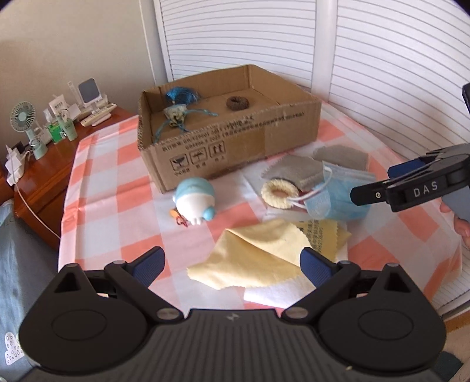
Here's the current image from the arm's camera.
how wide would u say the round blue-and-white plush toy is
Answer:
About 4.5 cm.
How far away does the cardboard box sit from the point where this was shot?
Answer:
Looks like 26.9 cm.
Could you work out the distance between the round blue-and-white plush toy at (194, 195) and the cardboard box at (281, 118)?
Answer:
Roughly 15.0 cm in a straight line.
